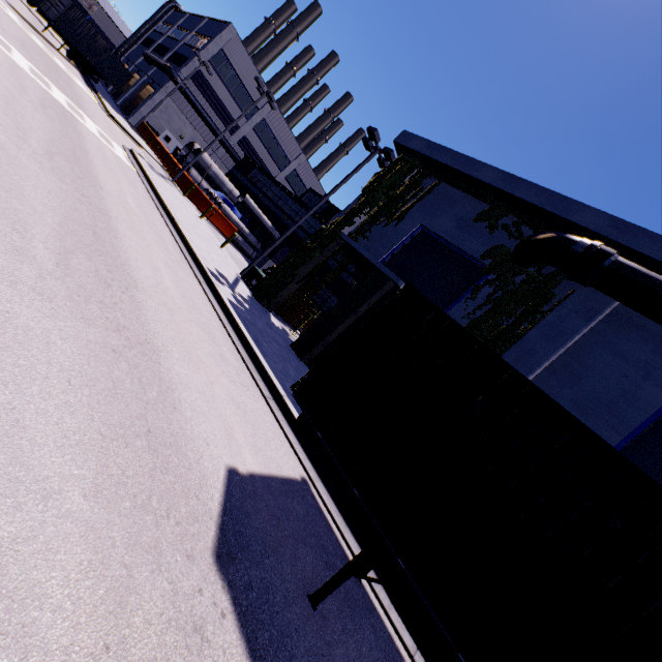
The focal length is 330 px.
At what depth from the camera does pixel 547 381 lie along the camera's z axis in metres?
10.0

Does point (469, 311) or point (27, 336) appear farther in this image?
point (469, 311)

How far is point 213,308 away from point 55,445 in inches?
282

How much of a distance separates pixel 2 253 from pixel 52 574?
3713mm

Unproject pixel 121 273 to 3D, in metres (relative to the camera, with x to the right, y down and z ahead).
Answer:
(-3.94, -1.08, 6.22)

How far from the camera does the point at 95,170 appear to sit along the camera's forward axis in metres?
10.2

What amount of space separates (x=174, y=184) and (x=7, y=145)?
21877 mm

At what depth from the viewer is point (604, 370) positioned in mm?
9547

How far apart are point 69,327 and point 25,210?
2.62m

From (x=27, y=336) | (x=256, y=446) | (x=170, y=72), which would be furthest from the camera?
(x=170, y=72)

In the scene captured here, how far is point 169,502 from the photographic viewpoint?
3.25 meters

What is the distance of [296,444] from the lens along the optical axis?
6.95 meters

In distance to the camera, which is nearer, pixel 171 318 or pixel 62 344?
pixel 62 344

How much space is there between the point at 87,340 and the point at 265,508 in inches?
123

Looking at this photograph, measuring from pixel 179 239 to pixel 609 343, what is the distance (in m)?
14.7

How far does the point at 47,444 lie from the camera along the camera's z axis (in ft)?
8.79

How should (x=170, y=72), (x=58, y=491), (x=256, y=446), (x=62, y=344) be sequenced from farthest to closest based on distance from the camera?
(x=170, y=72), (x=256, y=446), (x=62, y=344), (x=58, y=491)

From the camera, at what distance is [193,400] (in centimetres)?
502

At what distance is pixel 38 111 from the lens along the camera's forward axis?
9.77m

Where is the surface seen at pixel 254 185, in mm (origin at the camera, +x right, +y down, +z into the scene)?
(-8678, -16588, 37781)

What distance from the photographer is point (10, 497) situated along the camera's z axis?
7.27 feet

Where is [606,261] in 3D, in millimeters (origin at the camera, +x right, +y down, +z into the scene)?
(7580, -1920, 9102)
